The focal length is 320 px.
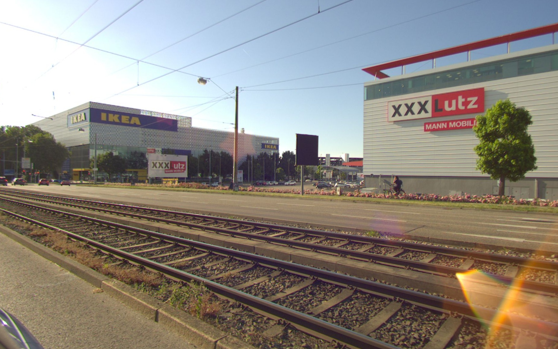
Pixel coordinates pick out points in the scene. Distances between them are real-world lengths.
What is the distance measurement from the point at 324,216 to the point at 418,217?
3.93 m

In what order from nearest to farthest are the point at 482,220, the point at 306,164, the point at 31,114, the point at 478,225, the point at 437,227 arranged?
the point at 437,227
the point at 478,225
the point at 482,220
the point at 31,114
the point at 306,164

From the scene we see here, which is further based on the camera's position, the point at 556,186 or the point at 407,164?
the point at 407,164

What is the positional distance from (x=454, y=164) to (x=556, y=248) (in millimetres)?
61880

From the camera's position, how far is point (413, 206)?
2040 centimetres

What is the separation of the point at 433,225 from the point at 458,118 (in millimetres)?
60202

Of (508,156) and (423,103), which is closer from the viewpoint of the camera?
(508,156)

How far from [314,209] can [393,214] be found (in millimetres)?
3856

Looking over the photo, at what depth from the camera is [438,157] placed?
64.9 meters

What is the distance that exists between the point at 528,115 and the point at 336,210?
51.8ft

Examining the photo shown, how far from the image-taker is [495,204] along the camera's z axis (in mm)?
21561

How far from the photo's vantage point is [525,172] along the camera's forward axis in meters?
21.8

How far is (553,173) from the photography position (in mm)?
53438

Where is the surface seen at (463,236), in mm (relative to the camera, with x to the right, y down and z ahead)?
(5189, 1685, 9200)

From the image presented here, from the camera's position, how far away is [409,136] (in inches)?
2705

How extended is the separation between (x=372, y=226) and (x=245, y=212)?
6.33 m

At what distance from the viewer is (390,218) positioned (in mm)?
13317

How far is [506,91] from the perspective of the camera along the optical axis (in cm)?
5752

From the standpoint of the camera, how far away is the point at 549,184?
53912 mm

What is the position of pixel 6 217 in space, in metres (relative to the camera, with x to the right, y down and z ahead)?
(-10.82, 1.65, 12.48)

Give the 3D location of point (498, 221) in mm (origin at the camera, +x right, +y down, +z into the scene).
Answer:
(8194, 1707, 12206)

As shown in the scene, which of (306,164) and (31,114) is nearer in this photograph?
(31,114)

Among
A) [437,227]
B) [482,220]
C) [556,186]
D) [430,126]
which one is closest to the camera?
[437,227]
